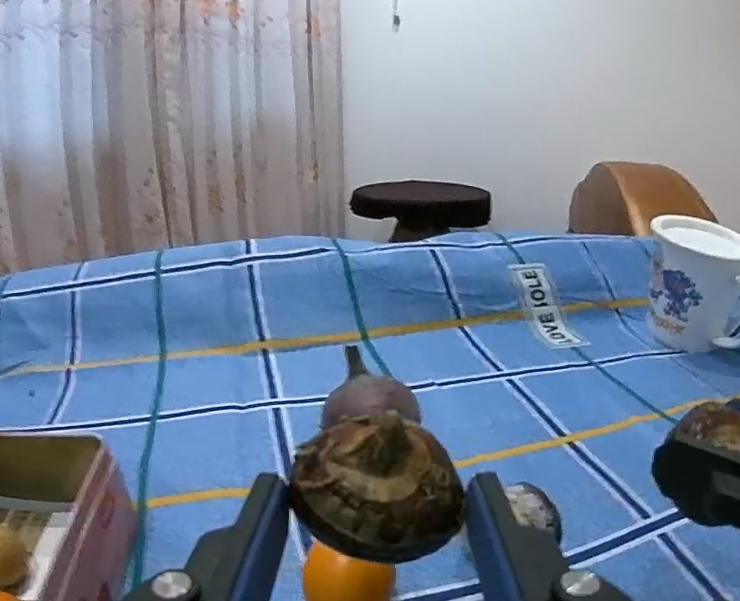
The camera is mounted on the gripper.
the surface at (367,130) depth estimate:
2.51 metres
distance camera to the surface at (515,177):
2.44 metres
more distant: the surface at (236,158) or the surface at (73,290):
The surface at (236,158)
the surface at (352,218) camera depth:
2.57 metres
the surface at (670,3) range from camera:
1.90 metres
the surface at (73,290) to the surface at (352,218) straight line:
2.24 metres
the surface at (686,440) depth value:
0.12 metres
